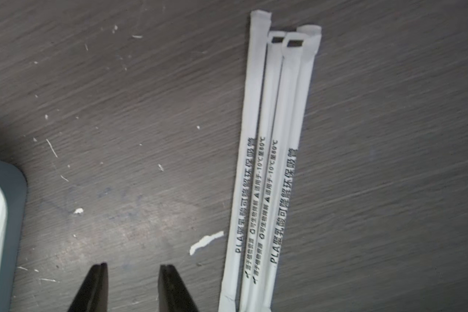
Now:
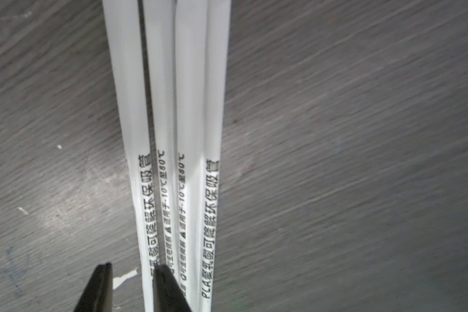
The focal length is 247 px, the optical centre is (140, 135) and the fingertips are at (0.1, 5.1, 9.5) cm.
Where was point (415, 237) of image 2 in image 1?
[432, 240]
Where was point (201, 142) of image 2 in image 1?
[287, 136]
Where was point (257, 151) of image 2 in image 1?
[319, 151]
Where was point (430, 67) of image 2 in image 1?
[425, 114]
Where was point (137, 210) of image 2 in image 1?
[238, 176]
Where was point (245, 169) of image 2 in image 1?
[311, 162]
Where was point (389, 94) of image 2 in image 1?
[403, 127]
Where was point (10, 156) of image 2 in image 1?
[166, 128]
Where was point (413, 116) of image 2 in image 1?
[419, 143]
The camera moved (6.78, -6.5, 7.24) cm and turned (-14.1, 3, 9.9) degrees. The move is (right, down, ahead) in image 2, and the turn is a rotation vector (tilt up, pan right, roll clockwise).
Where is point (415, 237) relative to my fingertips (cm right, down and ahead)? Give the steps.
In image 1: (432, 240)
Lens distortion: small
Without the rotation = (432, 240) rotated by (14.1, -3, -9.9) degrees = (398, 126)
Parallax in y = 126 - 237 = -111 px
Pixels from centre = 126 - 135 = -9 px
Depth = (focal length * move down - pixels from centre * move ahead) / parallax = (247 * (-6.5) - (-9) * 7.24) / (-111) = (-1605.5 - (-65.16)) / (-111) = -1540.34 / (-111) = 13.9 cm
Right of the camera ≈ 15.6 cm
Down from the camera ≈ 5.4 cm
Offset = (right, down, depth) - fingertips = (15.6, 5.4, 13.9) - (0.1, 5.1, 9.5) = (15.5, 0.3, 4.4) cm
If I closed now, would that point be between the fingertips? no
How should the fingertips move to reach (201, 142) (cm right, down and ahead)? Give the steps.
In image 1: (287, 136)
Lens distortion: small
Without the rotation = (287, 136) rotated by (14.1, -3, -9.9) degrees = (268, 50)
Parallax in y = 50 - 142 = -92 px
Pixels from centre = 50 - 135 = -85 px
Depth = (focal length * move down - pixels from centre * move ahead) / parallax = (247 * (-6.5) - (-85) * 7.24) / (-92) = (-1605.5 - (-615.4)) / (-92) = -990.1 / (-92) = 10.8 cm
Right of the camera = (x - centre x) * depth / focal length = (201 - 140) * 10.8 / 247 = 2.7 cm
Down from the camera = (y - centre y) * depth / focal length = (142 - 135) * 10.8 / 247 = 0.3 cm
Offset = (right, down, depth) - fingertips = (2.7, 0.3, 10.8) - (0.1, 5.1, 9.5) = (2.6, -4.8, 1.3) cm
If I closed now, would that point be between the fingertips? no
